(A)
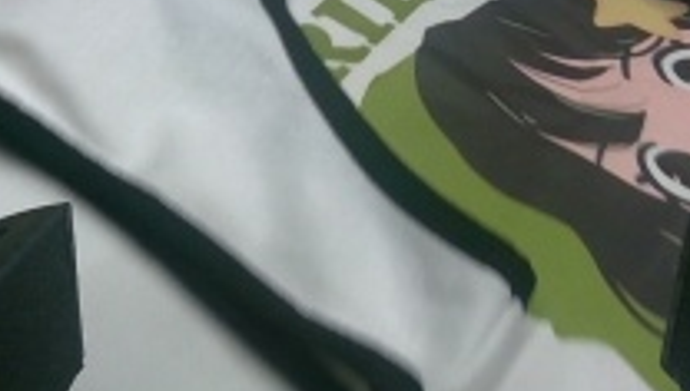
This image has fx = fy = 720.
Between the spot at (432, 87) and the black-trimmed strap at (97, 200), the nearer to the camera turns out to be the black-trimmed strap at (97, 200).
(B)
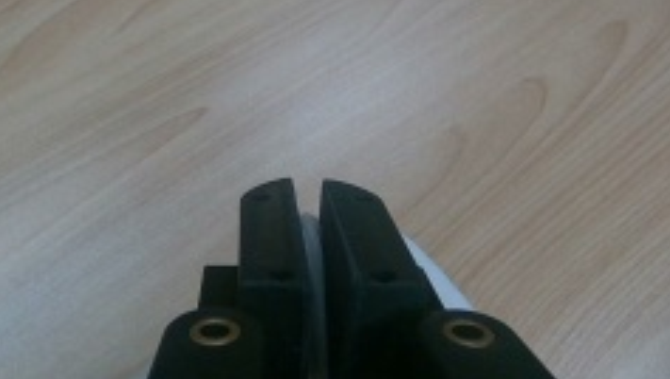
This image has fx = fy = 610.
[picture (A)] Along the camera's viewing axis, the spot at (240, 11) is 19.7 centimetres out.
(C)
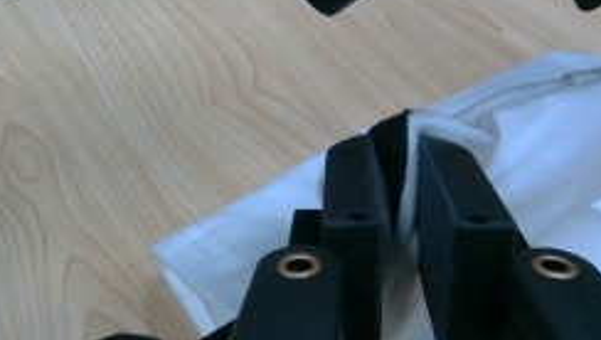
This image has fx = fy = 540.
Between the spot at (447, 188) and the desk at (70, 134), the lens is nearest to the spot at (447, 188).
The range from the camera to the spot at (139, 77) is 30.9 centimetres.
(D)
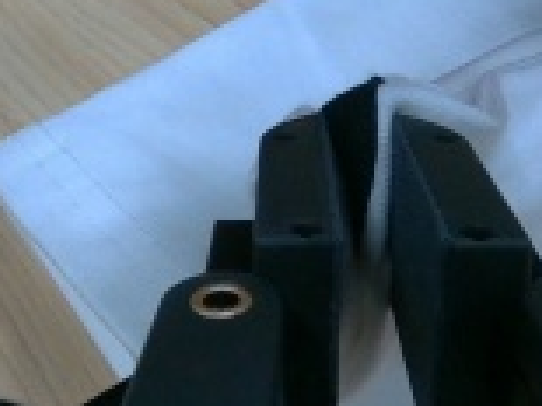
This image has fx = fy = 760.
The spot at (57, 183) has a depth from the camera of 20.8 centimetres.
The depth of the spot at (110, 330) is 18.7 centimetres.
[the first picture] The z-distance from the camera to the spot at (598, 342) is 15.6 centimetres.
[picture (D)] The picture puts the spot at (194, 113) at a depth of 22.4 centimetres.
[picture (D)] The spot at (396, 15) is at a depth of 24.8 centimetres.
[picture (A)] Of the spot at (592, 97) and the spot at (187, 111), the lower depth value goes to the spot at (187, 111).
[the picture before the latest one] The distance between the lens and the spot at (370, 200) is 8.4 centimetres.
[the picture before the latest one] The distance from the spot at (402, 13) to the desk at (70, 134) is 21.5 centimetres.
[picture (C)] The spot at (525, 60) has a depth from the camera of 31.3 centimetres.
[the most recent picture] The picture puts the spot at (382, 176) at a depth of 10.9 centimetres.
